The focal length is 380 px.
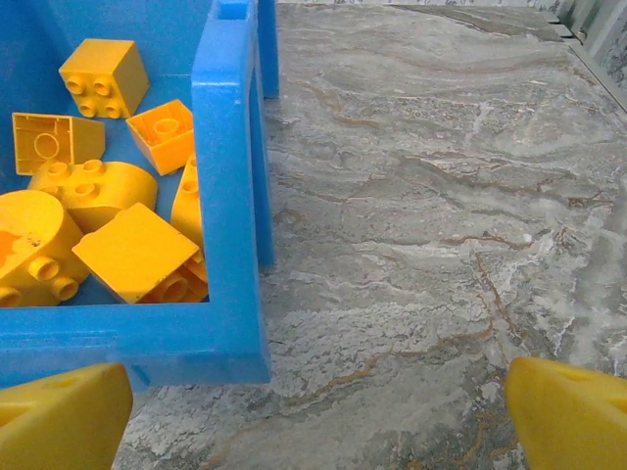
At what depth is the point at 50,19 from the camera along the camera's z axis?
0.748 feet

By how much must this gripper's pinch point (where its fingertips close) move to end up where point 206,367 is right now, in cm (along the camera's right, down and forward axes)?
(-3.5, 0.5, 2.4)

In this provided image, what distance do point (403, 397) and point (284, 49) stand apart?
27.2 centimetres

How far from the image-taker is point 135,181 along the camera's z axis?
18.0 centimetres

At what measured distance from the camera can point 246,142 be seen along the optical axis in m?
0.088

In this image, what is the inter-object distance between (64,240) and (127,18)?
155mm

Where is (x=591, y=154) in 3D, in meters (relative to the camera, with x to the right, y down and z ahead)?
(0.173, -0.051, 0.237)

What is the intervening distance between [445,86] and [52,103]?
0.264m

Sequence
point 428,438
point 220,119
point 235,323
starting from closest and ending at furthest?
point 220,119 < point 235,323 < point 428,438

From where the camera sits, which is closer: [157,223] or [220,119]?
[220,119]

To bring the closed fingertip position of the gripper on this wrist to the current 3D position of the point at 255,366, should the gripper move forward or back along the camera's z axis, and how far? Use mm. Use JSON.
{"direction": "forward", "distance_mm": 24}

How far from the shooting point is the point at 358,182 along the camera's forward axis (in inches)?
8.57

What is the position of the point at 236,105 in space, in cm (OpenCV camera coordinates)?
(-1.7, -2.9, 8.4)

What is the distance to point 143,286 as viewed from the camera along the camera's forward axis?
136 millimetres

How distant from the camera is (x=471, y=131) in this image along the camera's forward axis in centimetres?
24.8

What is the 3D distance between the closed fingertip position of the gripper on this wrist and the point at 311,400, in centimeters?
6.0

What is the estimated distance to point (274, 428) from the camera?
14.0cm

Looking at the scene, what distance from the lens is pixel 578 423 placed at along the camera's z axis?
70 mm

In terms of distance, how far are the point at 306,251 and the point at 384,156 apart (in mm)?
84

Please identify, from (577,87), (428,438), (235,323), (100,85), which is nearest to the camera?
(235,323)

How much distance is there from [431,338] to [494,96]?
198 mm

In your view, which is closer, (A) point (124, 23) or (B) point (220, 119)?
(B) point (220, 119)

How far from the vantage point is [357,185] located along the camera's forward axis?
0.216 meters

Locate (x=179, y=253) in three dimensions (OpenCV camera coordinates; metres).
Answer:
(-0.051, 0.007, 0.145)

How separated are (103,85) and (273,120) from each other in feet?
0.331

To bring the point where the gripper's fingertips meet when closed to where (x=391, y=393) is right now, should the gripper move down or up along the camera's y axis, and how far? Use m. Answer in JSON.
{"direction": "down", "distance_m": 0.026}

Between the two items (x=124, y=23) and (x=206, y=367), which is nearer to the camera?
(x=206, y=367)
